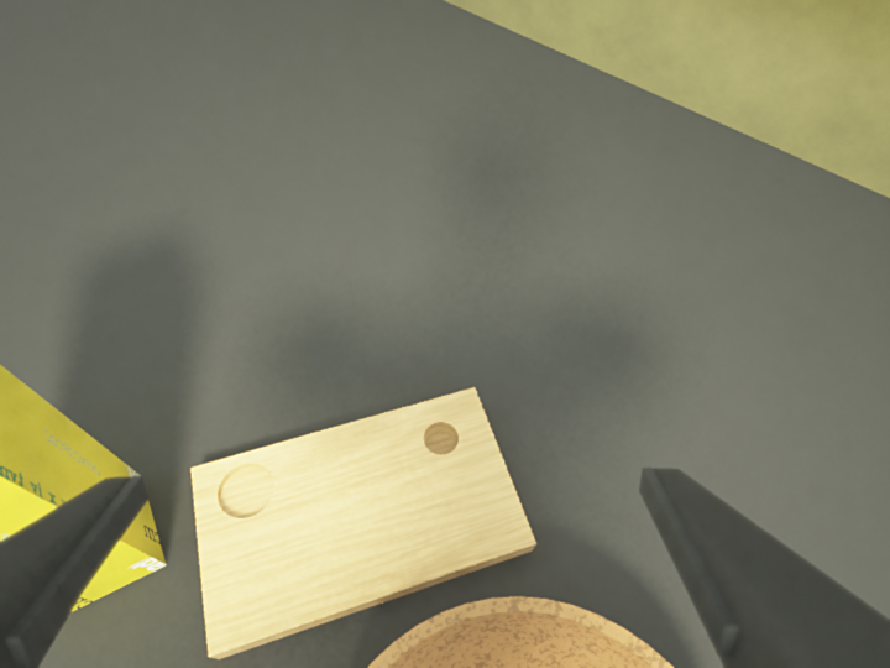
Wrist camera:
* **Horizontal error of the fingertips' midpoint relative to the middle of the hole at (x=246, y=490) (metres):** 0.093
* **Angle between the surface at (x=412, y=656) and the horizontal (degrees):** 77
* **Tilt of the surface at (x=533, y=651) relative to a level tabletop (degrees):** 60
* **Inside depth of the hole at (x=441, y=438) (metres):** 0.013
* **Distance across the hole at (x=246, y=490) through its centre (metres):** 0.026
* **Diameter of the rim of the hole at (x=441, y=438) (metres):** 0.017
